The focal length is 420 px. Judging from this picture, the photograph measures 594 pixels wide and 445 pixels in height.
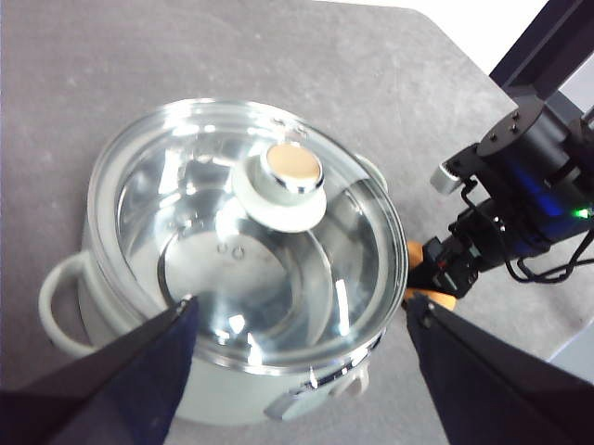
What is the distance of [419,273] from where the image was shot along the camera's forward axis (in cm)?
45.5

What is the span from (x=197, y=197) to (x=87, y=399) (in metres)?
0.337

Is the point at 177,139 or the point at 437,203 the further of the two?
the point at 437,203

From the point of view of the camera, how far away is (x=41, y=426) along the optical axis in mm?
64

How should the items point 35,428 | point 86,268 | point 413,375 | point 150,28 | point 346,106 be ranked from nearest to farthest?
point 35,428 → point 86,268 → point 413,375 → point 150,28 → point 346,106

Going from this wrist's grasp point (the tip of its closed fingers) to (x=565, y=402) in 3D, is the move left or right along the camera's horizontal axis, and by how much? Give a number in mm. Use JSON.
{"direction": "right", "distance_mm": 41}

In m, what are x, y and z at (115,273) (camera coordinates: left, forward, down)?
(0.112, 0.252, 0.030)

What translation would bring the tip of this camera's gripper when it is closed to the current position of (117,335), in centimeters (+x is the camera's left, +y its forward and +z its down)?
(11.0, 11.7, 3.9)

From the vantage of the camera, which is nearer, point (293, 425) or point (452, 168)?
point (293, 425)

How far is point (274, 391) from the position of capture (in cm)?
26.4

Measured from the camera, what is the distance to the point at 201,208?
0.411m

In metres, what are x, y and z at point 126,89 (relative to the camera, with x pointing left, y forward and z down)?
(0.222, 0.531, -0.168)

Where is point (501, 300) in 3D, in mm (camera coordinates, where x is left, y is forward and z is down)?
(-265, 569, 105)

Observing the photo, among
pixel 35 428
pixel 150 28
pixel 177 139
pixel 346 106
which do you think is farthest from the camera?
pixel 346 106

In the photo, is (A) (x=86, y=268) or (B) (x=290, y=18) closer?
(A) (x=86, y=268)

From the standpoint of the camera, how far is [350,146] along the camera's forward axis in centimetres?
64.3

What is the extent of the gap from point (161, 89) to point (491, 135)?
0.408 metres

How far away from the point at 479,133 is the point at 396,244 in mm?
563

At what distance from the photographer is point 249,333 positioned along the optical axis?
374mm

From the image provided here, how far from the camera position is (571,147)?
0.335m

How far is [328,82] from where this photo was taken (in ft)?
2.385

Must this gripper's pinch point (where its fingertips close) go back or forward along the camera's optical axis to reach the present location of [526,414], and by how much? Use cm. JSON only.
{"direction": "back", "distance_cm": 5.8}

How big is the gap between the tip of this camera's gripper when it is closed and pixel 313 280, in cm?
28.7

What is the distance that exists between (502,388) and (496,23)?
1609 mm

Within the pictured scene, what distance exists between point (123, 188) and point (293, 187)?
12.8 cm

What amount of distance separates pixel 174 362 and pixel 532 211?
353mm

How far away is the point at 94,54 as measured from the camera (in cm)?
54.7
